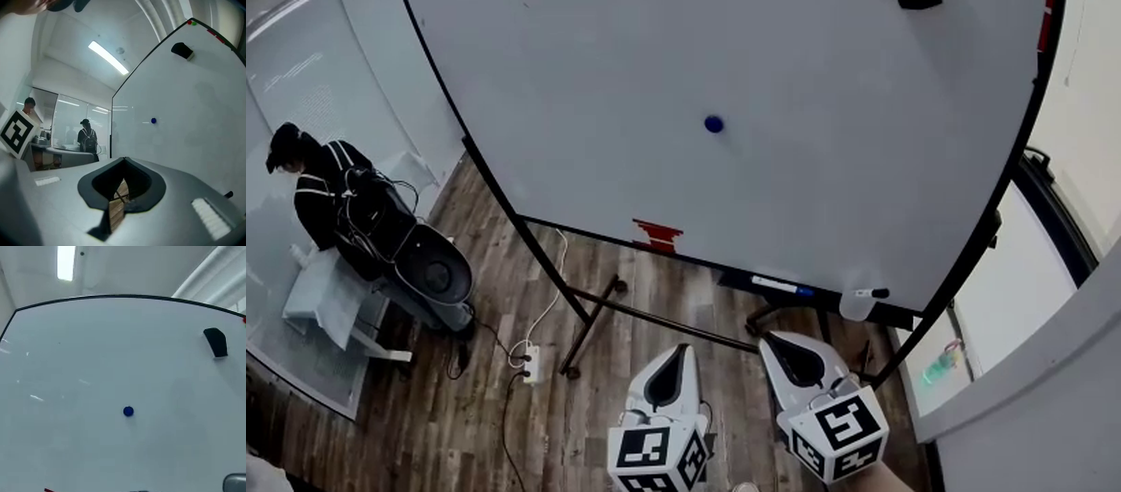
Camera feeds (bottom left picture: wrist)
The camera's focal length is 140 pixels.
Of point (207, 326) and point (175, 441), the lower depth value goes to point (175, 441).
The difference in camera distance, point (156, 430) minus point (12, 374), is -0.167 metres.
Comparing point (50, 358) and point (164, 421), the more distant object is point (50, 358).
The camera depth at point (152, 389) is 0.430 metres.
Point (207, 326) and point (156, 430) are 0.442 metres apart.
